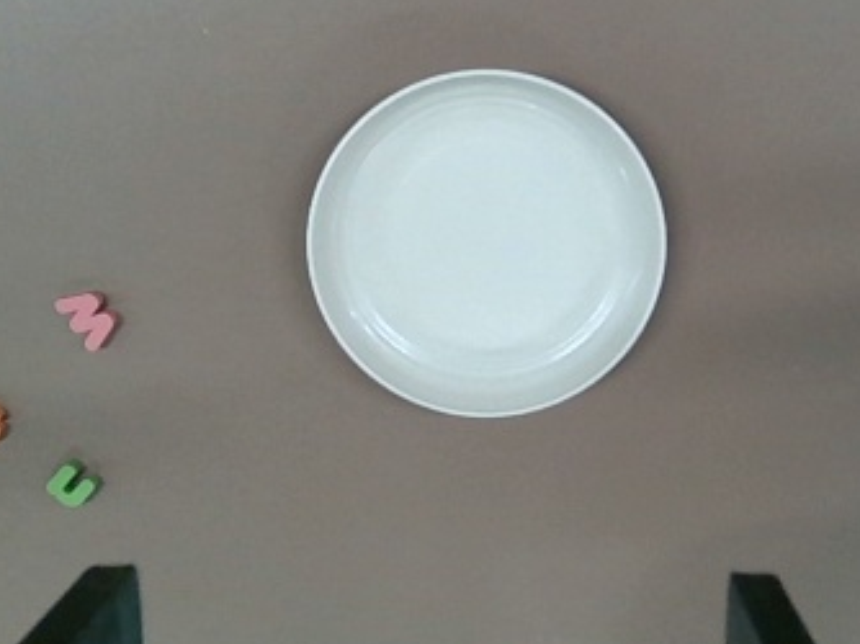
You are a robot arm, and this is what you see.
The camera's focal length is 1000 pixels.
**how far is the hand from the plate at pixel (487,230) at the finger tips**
Around 41.1cm to the plate at pixel (487,230).

